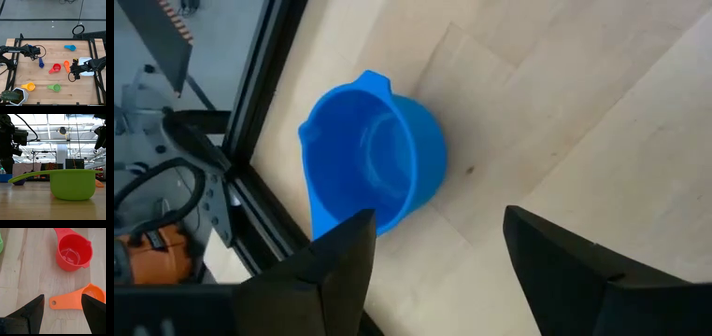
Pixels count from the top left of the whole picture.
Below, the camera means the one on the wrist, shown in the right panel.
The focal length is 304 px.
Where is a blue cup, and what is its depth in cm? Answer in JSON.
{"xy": [371, 163], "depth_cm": 20.6}
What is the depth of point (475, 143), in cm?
17.2
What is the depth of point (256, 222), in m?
0.28
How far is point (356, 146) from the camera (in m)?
0.20
